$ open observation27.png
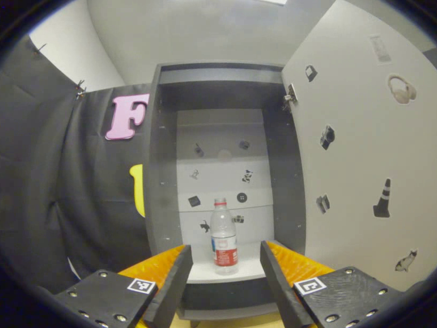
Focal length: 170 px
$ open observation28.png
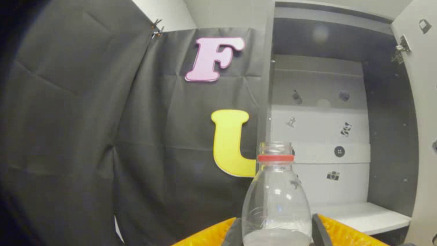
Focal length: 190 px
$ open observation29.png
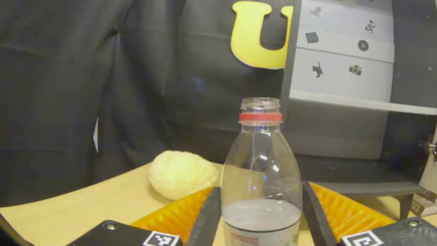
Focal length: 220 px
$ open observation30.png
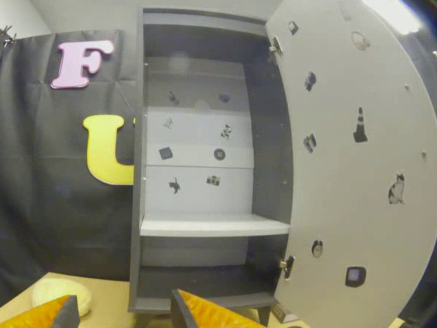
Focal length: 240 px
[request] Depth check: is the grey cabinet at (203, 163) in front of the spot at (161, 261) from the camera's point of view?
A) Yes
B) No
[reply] B
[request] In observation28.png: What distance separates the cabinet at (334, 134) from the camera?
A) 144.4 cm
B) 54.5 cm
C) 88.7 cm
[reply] B
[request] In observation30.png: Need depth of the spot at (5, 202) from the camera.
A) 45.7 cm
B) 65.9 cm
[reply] B
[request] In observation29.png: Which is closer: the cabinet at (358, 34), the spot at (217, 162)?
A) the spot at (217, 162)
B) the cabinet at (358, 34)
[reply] B
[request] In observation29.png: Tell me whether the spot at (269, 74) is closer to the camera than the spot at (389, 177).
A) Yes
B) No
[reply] B
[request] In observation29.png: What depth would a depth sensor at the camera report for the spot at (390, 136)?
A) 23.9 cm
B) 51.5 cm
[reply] B
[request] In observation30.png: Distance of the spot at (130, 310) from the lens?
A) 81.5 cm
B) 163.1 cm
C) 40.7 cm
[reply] C
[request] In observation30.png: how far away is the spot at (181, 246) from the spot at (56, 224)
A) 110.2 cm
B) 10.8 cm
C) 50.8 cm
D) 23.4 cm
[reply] C
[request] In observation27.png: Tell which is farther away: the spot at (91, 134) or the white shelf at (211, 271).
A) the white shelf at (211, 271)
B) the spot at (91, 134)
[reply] B
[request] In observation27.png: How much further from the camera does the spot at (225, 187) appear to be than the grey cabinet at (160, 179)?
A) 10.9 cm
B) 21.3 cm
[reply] B
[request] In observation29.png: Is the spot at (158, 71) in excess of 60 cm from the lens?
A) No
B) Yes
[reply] B
